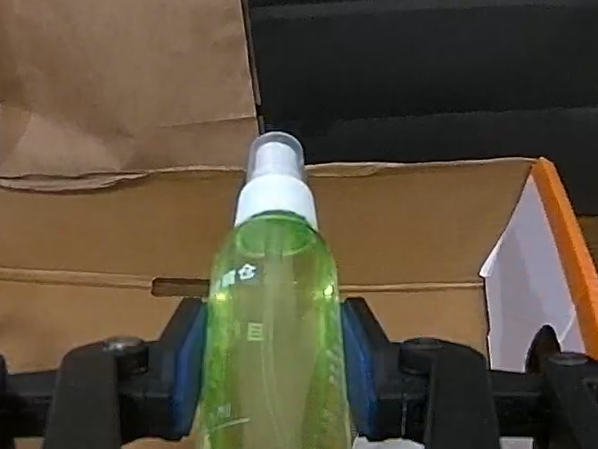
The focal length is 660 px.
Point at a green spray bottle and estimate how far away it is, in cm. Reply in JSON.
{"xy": [276, 343], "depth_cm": 11.7}
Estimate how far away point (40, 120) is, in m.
0.45
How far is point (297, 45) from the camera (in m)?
0.34
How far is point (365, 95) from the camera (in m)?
0.34
